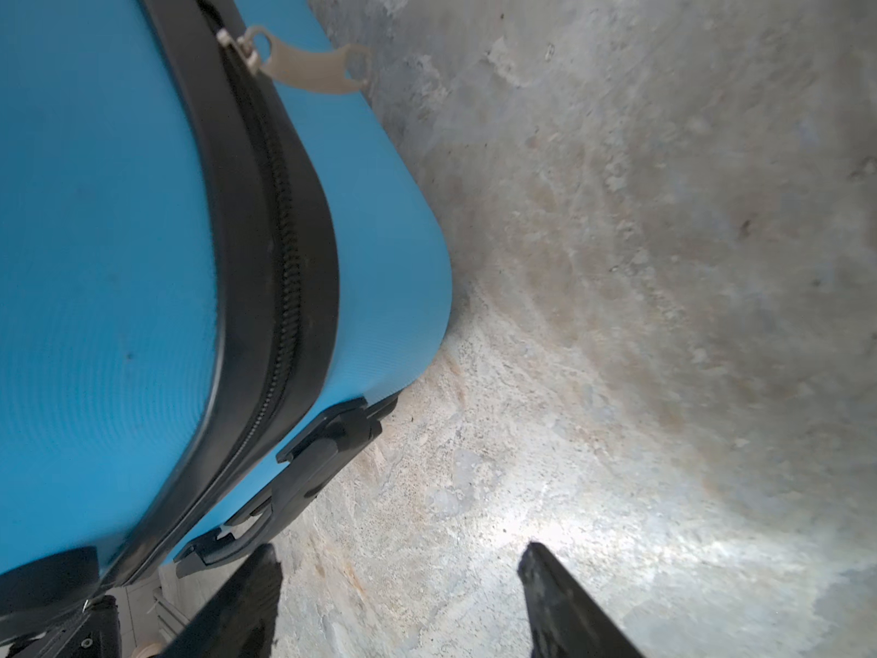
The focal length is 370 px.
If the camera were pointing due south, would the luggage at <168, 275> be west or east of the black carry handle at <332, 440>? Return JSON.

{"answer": "east"}

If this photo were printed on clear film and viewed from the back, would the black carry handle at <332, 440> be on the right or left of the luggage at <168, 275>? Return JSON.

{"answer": "left"}

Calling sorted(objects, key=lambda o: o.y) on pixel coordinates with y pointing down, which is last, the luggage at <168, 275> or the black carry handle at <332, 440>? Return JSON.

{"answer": "the black carry handle"}

